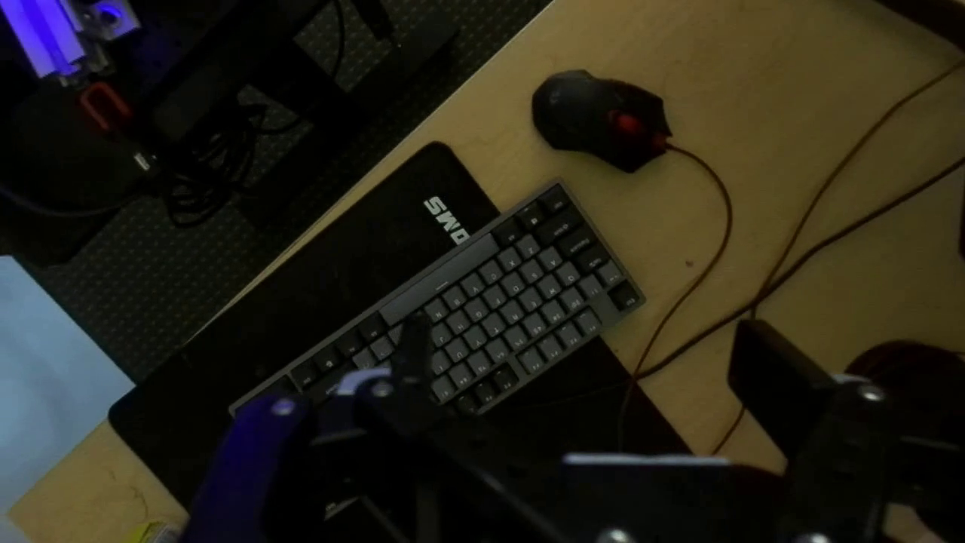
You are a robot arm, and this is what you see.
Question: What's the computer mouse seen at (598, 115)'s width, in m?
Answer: About 0.062 meters.

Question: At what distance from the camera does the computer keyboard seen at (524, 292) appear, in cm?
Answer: About 47.1 centimeters.

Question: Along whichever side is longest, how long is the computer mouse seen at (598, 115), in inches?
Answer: About 4.7 inches.

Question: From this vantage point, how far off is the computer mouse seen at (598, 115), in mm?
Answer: About 458 millimeters.

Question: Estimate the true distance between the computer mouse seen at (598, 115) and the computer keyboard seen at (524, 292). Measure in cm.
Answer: About 16.0 centimeters.

